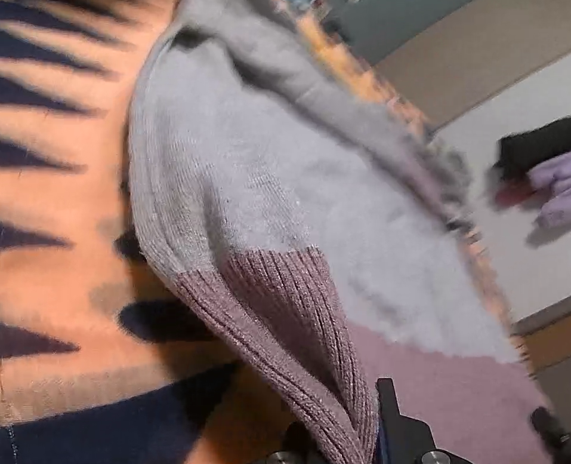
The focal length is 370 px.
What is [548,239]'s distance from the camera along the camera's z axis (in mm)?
1322

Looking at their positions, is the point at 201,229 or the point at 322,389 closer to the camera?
the point at 322,389

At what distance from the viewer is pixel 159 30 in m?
0.241

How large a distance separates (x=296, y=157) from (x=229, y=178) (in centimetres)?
13.0

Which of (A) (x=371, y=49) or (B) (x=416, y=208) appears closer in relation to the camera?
(B) (x=416, y=208)

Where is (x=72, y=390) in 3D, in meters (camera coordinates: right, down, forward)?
(-0.071, 0.045, 0.096)

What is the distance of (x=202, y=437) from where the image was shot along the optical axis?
11.8 cm

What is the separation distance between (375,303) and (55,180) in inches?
7.49

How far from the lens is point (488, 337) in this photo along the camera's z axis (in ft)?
0.961

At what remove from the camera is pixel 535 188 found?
52.81 inches

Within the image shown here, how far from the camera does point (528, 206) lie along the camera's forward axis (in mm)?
1436

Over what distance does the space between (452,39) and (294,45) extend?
233.3cm

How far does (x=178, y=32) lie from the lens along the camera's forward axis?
225 mm

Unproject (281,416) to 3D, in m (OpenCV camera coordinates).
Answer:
(-0.004, 0.078, 0.145)

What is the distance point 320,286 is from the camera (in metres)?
0.103

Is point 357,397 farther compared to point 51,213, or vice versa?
point 51,213

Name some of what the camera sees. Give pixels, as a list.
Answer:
- knit sweater (274, 199)

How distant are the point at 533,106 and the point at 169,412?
2.068 metres
